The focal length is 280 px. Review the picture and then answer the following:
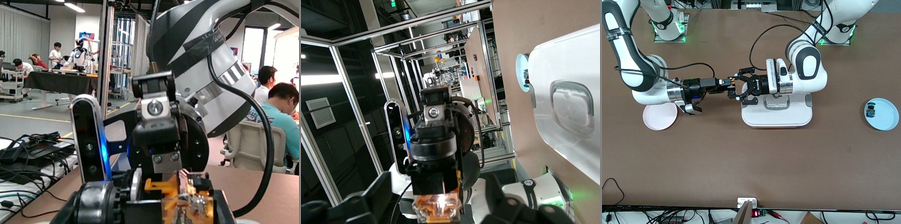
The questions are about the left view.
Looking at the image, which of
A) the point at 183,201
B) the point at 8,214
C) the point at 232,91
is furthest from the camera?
the point at 8,214

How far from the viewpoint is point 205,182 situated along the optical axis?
0.508ft

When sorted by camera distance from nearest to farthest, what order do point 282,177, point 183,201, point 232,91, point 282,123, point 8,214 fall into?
point 183,201, point 232,91, point 8,214, point 282,177, point 282,123

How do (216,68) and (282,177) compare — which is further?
(282,177)

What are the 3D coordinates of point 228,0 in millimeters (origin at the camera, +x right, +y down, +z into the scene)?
(110, -156, 376)

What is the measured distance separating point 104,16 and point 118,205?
4.090 feet

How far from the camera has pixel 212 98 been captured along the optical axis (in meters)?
0.379

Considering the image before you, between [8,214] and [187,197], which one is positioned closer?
[187,197]

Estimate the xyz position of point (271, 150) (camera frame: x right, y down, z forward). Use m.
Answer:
(0.135, 0.043, 0.303)

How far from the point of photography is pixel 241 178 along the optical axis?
122.2 cm

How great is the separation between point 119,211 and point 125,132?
6.29 inches

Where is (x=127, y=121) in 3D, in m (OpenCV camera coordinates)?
(-0.024, 0.009, 0.306)

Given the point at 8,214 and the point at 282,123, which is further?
the point at 282,123

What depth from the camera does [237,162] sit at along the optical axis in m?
2.073

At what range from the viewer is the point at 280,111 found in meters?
2.165

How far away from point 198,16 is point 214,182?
2.977 feet

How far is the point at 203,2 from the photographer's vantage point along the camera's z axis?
0.380m

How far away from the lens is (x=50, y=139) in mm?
1362

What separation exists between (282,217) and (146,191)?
0.923m

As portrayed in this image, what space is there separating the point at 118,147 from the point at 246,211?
16.1 cm

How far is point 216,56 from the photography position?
0.377m

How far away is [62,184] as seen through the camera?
3.429ft
